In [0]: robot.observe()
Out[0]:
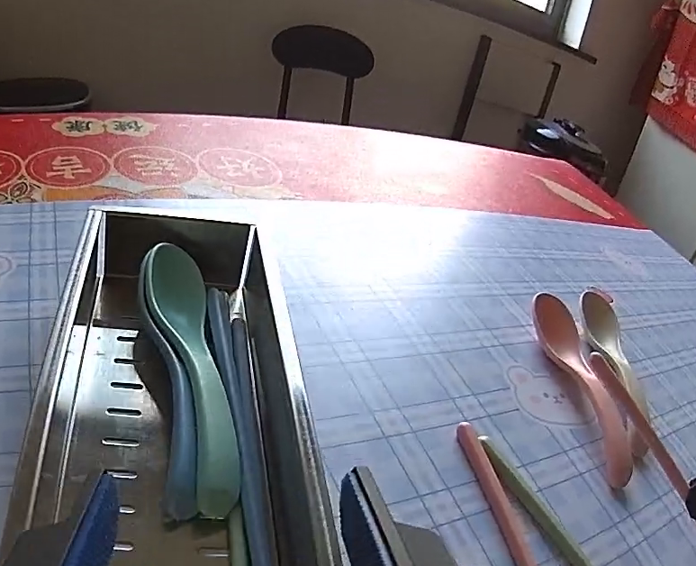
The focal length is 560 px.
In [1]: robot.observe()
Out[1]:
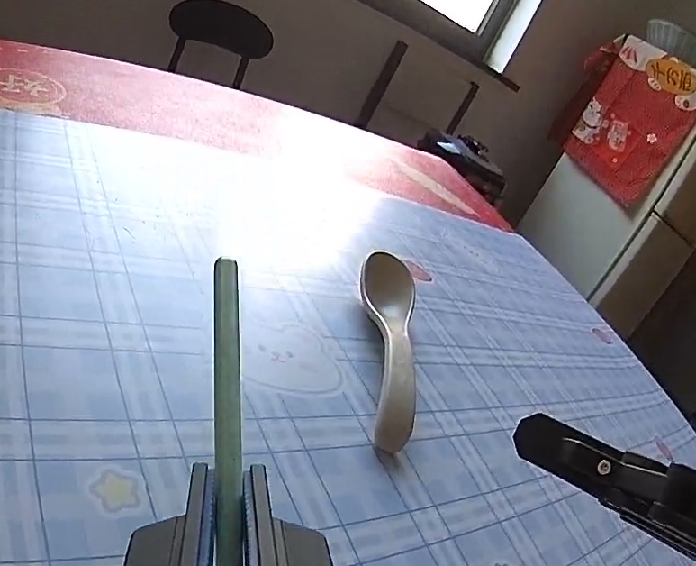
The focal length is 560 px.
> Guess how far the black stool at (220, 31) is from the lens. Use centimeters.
115.6 cm
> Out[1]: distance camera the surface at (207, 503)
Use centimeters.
9.9 cm
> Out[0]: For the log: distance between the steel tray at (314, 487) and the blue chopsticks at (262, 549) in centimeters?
3.5 cm
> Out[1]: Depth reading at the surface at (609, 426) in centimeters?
38.1 cm
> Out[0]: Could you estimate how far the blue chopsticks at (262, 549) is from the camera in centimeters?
17.6 cm
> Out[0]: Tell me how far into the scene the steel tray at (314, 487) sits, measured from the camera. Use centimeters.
16.6 cm
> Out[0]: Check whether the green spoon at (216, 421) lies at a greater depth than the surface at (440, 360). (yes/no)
no
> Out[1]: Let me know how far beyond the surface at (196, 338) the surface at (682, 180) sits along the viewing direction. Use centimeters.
131.0 cm
